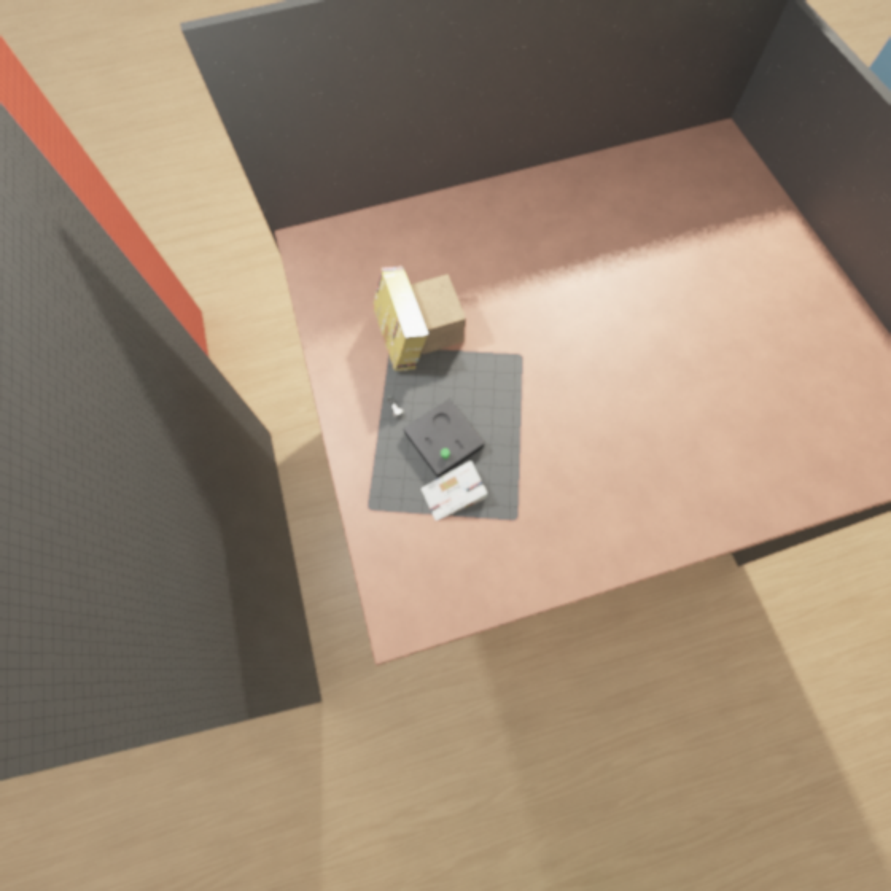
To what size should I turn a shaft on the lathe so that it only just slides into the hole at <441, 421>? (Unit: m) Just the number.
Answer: 0.031
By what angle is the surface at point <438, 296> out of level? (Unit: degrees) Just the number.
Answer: 0
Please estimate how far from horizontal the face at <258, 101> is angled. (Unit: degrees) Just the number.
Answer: 90
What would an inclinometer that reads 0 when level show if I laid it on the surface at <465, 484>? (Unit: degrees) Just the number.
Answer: 17
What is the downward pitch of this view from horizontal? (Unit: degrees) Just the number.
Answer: 68
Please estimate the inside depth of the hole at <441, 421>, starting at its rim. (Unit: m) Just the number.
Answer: 0.005
